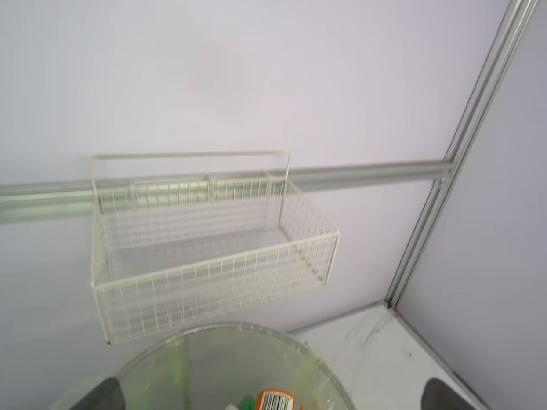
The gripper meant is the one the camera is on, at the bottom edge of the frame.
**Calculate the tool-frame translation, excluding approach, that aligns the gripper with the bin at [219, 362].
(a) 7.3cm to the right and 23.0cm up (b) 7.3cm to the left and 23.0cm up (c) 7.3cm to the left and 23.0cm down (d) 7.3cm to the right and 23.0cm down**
(c) 7.3cm to the left and 23.0cm down

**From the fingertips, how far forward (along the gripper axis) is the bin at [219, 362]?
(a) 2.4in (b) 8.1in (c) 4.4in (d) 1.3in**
(b) 8.1in

